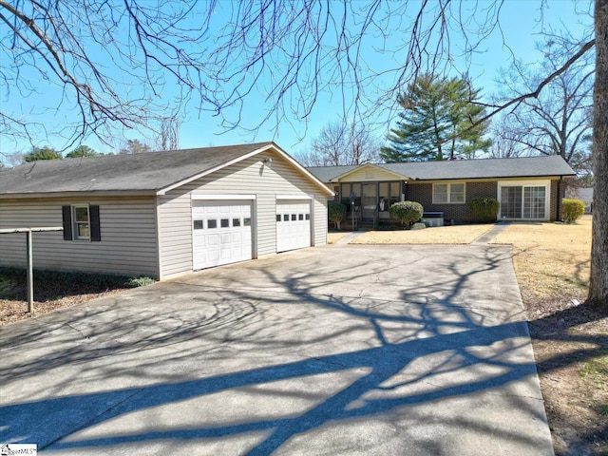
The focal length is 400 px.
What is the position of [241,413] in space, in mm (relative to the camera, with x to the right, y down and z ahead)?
(-539, 1610, 3469)

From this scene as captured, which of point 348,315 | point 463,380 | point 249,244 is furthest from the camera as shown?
point 249,244

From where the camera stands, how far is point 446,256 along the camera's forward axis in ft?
40.9

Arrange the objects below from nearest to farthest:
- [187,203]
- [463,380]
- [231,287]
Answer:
[463,380]
[231,287]
[187,203]

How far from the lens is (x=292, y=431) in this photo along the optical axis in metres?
3.16

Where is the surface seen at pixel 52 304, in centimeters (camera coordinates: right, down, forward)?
(-524, 160, 835)

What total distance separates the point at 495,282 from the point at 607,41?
4.81m

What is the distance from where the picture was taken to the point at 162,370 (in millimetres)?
4496

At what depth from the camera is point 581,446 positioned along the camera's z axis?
2902 millimetres

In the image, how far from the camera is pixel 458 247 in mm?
14562

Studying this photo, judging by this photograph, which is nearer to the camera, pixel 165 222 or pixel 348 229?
pixel 165 222

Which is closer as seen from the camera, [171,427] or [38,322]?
[171,427]

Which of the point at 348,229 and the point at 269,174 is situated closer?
the point at 269,174

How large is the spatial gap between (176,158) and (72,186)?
352 cm

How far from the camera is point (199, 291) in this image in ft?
28.7

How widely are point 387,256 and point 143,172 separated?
8046 mm

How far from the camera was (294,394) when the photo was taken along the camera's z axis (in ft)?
12.5

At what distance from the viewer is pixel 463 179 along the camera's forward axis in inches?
906

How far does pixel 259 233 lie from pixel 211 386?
9742 mm

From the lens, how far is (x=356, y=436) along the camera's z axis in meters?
3.08

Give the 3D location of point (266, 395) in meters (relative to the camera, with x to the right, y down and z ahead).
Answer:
(-0.36, 1.59, 3.79)

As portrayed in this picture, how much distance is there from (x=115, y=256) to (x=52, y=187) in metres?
3.23

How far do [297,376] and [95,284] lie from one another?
842 centimetres
